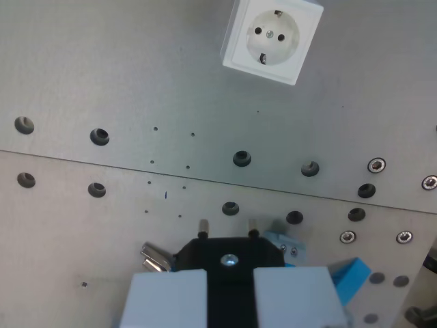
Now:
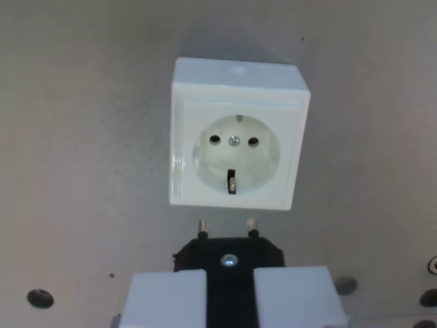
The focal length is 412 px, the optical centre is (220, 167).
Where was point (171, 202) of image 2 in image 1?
[223, 64]
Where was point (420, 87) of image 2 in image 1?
[385, 33]
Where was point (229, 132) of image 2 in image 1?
[268, 27]
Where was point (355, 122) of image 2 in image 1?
[341, 48]
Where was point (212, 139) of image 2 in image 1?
[255, 31]
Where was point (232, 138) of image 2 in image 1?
[269, 32]
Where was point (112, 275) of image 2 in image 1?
[156, 129]
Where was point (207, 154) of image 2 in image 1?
[251, 40]
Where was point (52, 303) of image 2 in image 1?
[107, 143]
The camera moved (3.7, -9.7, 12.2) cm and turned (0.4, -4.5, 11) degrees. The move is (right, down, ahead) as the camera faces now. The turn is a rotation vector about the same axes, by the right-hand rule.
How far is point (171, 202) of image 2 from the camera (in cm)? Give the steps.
Match in image 1: (223, 64)
Lens distortion: small
Corrected for the turn = (223, 64) rotated by (-0.4, 4.5, -11) degrees = (236, 65)
Parallax in y = 65 − 202 = -137 px
Pixels from centre = 65 − 167 = -102 px
Depth = (focal length × move down − pixels from centre × move ahead) / parallax = (412 × (-9.7) − (-102) × 12.2) / (-137) = (-3996.4 − (-1244.4)) / (-137) = -2752 / (-137) = 20.1 cm
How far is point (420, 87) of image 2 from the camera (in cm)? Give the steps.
Match in image 1: (385, 33)
Lens distortion: small
Corrected for the turn = (385, 33) rotated by (-0.4, 4.5, -11) degrees = (393, -1)
Parallax in y = -1 − 87 = -88 px
Pixels from centre = -1 − 167 = -168 px
Depth = (focal length × move down − pixels from centre × move ahead) / parallax = (412 × (-9.7) − (-168) × 12.2) / (-88) = (-3996.4 − (-2049.6)) / (-88) = -1946.8 / (-88) = 22.1 cm
